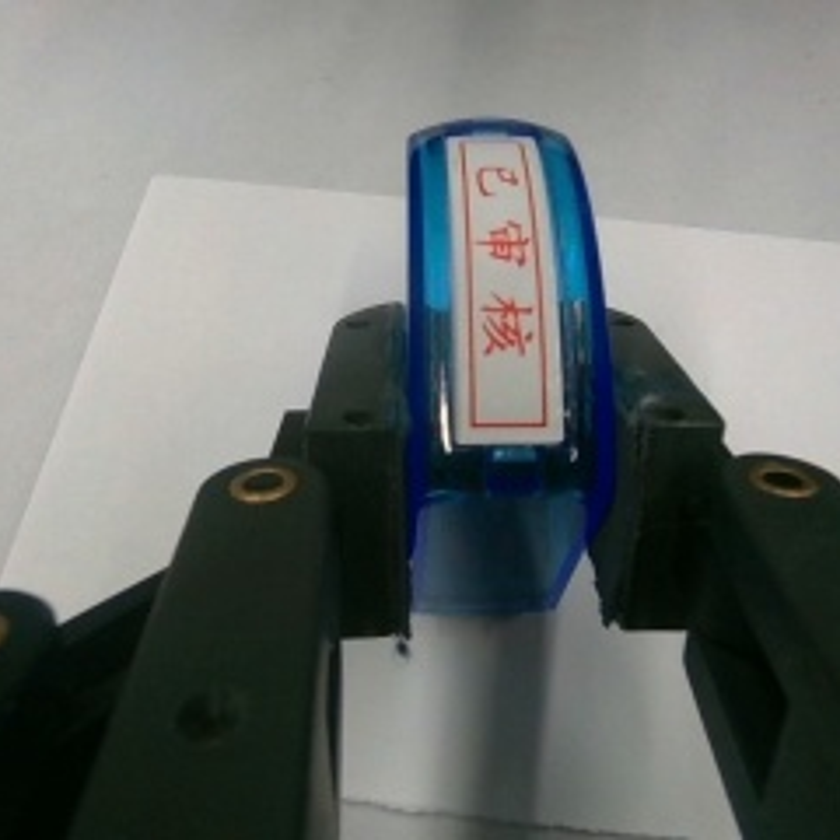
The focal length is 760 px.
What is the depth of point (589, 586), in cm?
11.8
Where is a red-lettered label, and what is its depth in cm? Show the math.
Location: (509, 362)
Edge pixels: (458, 291), (556, 289)
Size in pixels = √((556 - 458)² + (291 - 289)²) = 98 px
Real size ≈ 1.2 cm
Distance = focal length · real size / size in pixels = 760 · 1.2 / 98 = 9.3 cm
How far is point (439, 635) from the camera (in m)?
0.115
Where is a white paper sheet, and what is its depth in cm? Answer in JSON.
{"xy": [530, 726], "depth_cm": 10.9}
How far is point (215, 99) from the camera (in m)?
0.162
